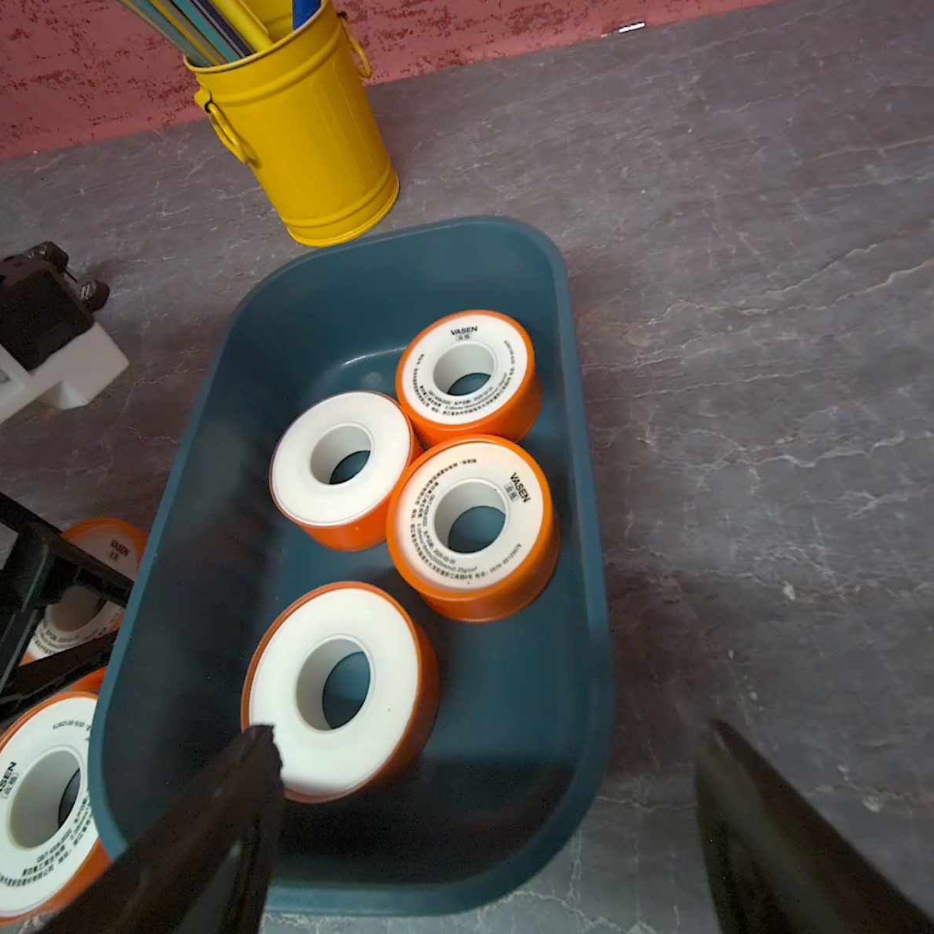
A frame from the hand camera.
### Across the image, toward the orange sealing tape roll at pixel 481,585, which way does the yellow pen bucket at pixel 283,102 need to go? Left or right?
right

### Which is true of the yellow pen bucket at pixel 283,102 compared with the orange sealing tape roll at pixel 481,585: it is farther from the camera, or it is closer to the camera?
farther

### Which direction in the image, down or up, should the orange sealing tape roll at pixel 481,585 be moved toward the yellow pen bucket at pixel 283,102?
up

